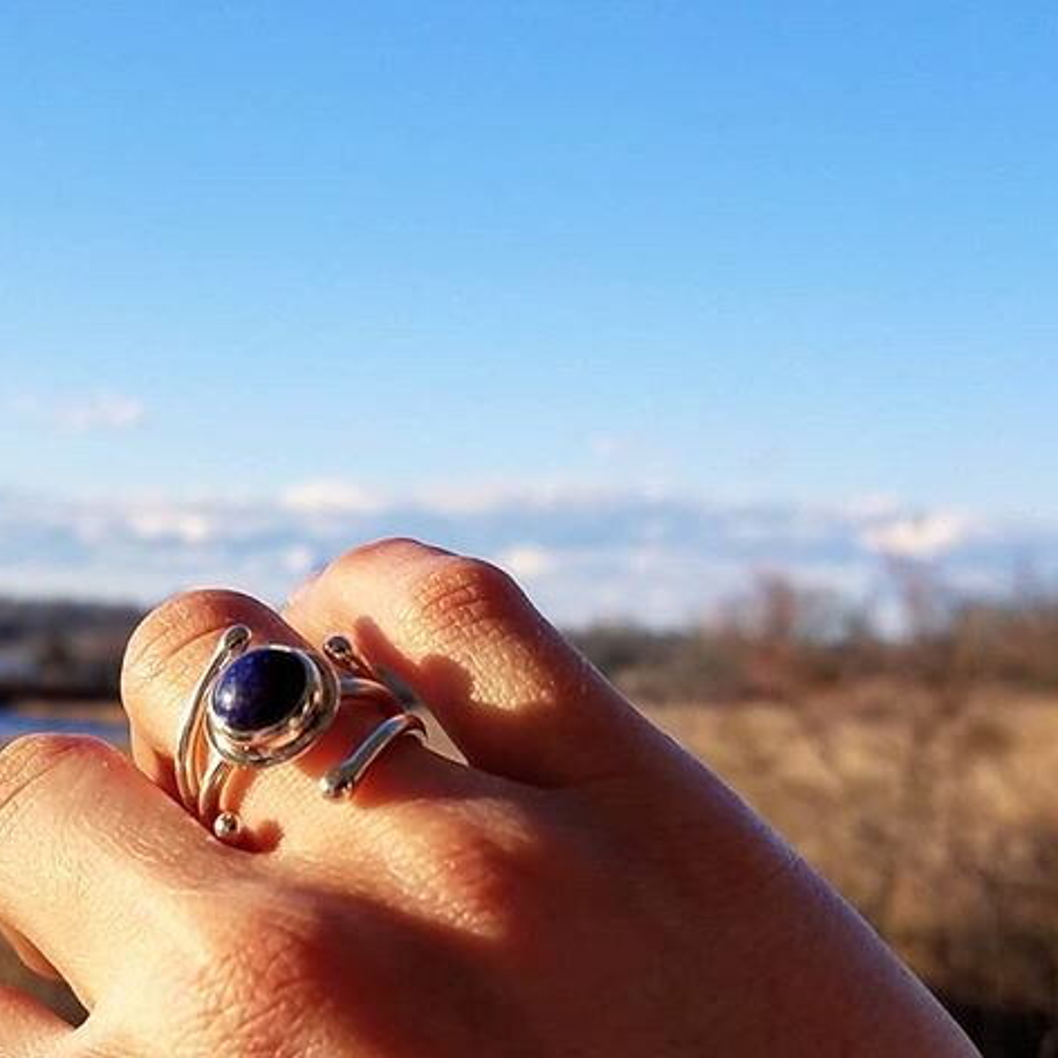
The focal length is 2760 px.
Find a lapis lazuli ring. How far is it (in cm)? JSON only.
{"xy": [276, 718], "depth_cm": 30.3}
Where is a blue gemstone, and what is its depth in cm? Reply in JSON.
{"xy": [258, 689], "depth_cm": 30.6}
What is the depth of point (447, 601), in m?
0.313
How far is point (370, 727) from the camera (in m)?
0.304
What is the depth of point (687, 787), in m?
0.297
